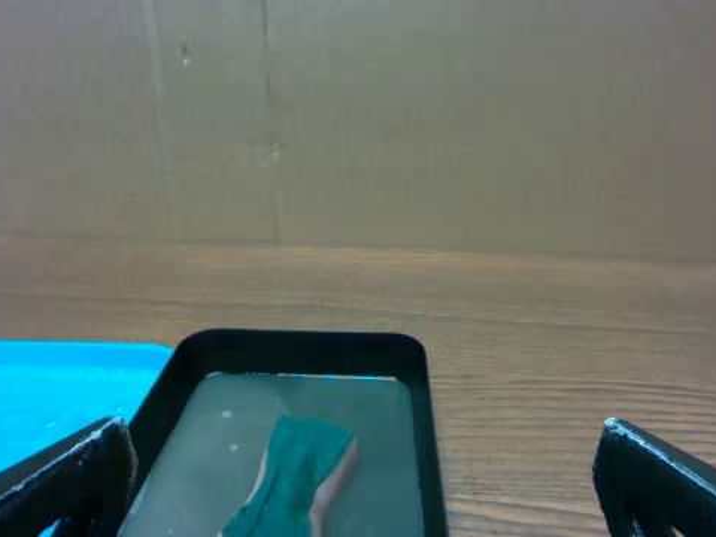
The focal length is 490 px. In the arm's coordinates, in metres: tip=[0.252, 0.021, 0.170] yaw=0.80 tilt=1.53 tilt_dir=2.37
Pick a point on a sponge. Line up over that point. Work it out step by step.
Sponge: at (294, 470)
Where the gripper would land: below the image
Gap right in the image ~ -0.038 m
Gap up in the image ~ 0.124 m
Image right, in the arm's axes = (cos(yaw), sin(yaw)) = (cos(0.80), sin(0.80)) = (0.697, 0.717)
Image up, in the arm's axes = (-sin(yaw), cos(yaw)) = (-0.717, 0.697)
Move = gap right * image right + gap up * image up = -0.038 * (0.697, 0.717) + 0.124 * (-0.717, 0.697) = (-0.115, 0.059) m
Target = tip + move = (0.252, 0.021) + (-0.115, 0.059) = (0.137, 0.080) m
Length of the move = sqrt((-0.115)**2 + 0.059**2) = 0.129 m
Lined up before moving (within 0.02 m)? 0.129 >= 0.02, so no
